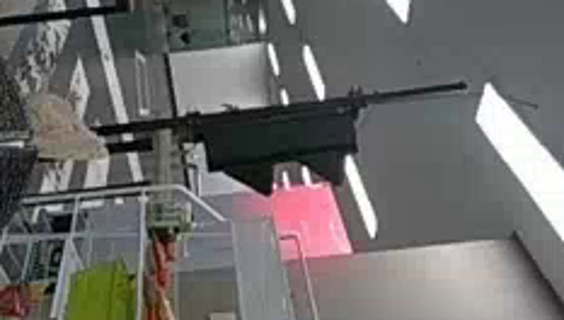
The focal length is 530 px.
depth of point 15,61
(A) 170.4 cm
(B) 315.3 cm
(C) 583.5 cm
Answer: (B)
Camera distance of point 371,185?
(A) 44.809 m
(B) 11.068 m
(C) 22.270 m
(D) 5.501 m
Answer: (D)
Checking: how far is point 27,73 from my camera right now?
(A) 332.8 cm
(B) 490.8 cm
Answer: (A)
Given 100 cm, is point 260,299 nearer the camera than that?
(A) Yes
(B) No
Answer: (B)
